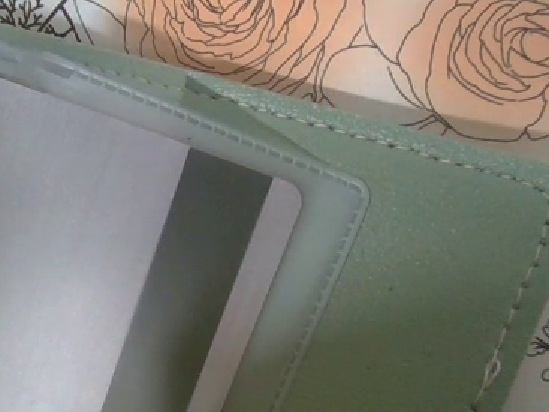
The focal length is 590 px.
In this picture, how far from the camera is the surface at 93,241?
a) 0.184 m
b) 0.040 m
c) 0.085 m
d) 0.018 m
c
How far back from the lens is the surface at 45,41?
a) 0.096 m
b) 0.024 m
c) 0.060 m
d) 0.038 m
a
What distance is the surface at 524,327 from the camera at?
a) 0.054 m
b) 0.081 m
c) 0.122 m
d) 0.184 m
b
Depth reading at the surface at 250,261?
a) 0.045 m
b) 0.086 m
b
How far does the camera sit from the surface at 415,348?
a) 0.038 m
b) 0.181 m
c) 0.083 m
c
